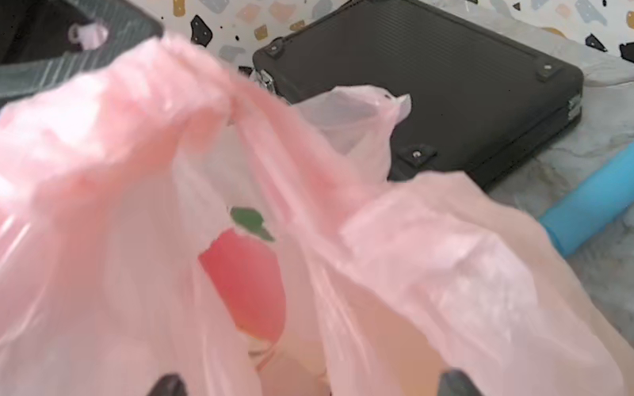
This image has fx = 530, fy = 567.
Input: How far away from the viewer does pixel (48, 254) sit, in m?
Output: 0.111
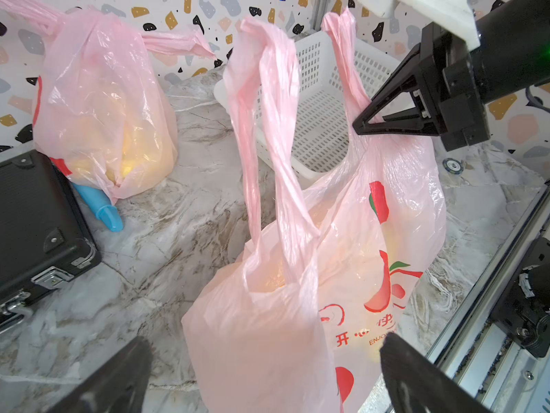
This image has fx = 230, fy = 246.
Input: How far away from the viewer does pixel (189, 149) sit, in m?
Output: 0.463
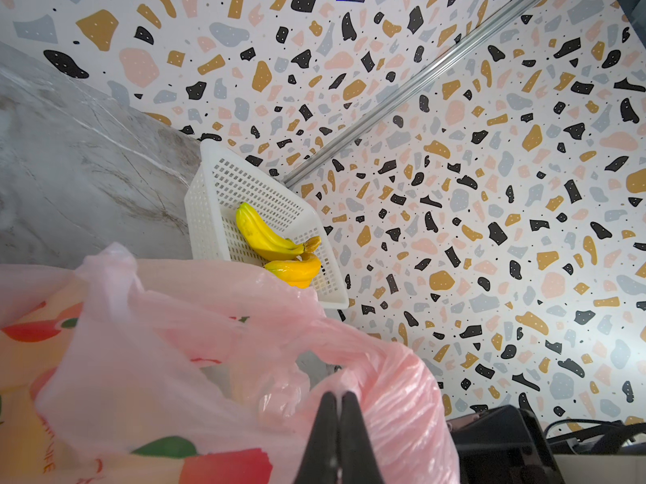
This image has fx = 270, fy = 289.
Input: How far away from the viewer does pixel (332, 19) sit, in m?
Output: 0.526
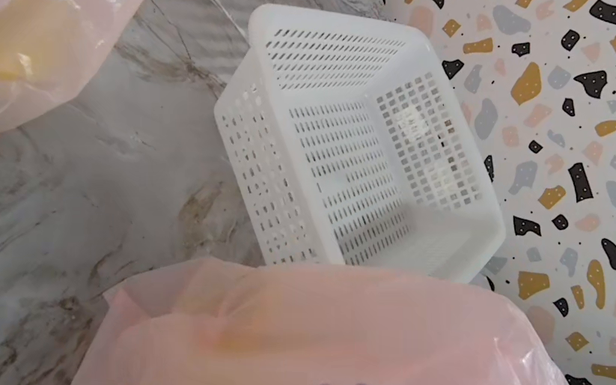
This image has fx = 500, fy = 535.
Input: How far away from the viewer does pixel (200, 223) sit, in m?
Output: 0.408
